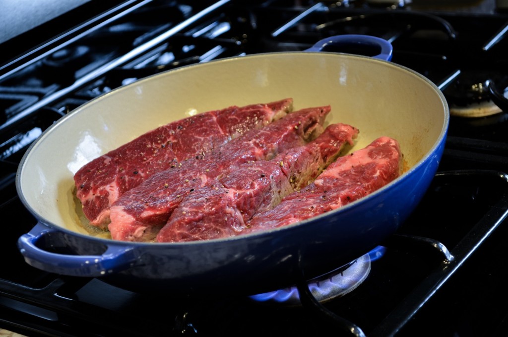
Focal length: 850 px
Question: What's the real length of the burner at (325, 285), longest dimension?
[A] 4cm
[B] 8cm
Answer: B

Question: What's the camera depth reading for the pan handle at (71, 261)?
[A] 176cm
[B] 93cm
[C] 49cm
Answer: C

Question: What's nearer the camera in this picture, the burner at (325, 285) or the marbled red meat at (196, 173)?
[A] the marbled red meat
[B] the burner
Answer: B

